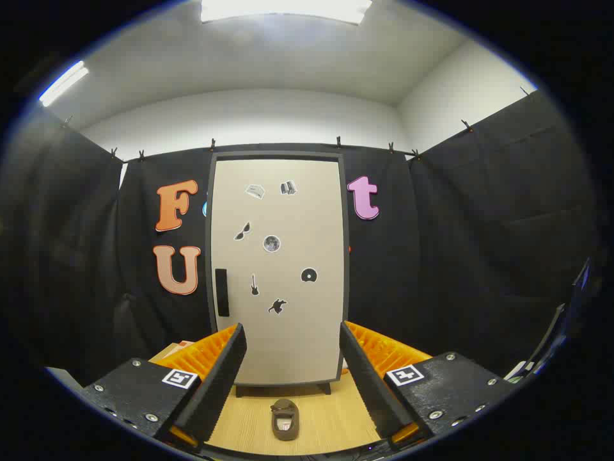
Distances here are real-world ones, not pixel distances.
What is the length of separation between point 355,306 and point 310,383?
24.94 inches

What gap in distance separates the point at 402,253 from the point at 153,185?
4.949ft

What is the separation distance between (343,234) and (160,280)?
0.997 metres

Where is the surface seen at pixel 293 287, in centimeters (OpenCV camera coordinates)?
(-3.3, 16.6, 51.1)

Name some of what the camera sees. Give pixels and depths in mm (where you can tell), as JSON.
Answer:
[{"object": "cabinet", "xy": [277, 269], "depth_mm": 510}, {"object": "wooden table", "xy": [323, 429]}, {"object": "small dark shoe", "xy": [284, 419]}, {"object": "dark handle", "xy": [222, 291], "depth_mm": 467}]

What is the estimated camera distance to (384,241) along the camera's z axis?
1.152 m

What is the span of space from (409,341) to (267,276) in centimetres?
108.9

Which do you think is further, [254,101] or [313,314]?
[254,101]

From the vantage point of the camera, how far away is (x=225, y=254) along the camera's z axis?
49.2 cm

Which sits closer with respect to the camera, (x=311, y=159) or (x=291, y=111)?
(x=311, y=159)

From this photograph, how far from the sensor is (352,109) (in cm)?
157.7

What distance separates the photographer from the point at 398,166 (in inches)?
46.24

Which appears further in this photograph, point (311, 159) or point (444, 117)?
point (444, 117)

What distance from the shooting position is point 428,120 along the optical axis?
1.368 metres

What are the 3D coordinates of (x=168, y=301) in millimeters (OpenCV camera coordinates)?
(-753, 445, 902)

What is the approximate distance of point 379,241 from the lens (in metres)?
1.149

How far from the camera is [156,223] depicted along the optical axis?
940 mm

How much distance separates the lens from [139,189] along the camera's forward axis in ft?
3.130
